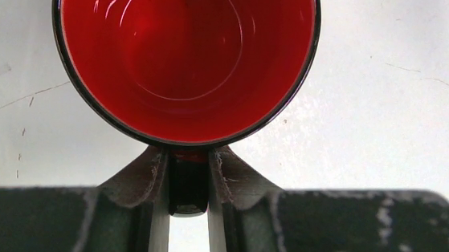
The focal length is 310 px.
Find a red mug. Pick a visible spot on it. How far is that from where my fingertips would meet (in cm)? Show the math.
Where the fingertips would meet: at (190, 136), depth ≈ 14.9 cm
Red mug: at (187, 4), depth ≈ 16.0 cm
Forward = object depth − fingertip depth = 16.0 − 14.9 = 1.1 cm
Right of the fingertips ≈ -0.2 cm
Down from the fingertips ≈ -6.6 cm
Distance = √(forward² + right² + down²) = √(1.1² + (-0.2)² + (-6.6)²) = 6.7 cm
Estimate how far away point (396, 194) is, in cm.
3.4
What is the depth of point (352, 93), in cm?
21.9
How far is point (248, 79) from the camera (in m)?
0.14
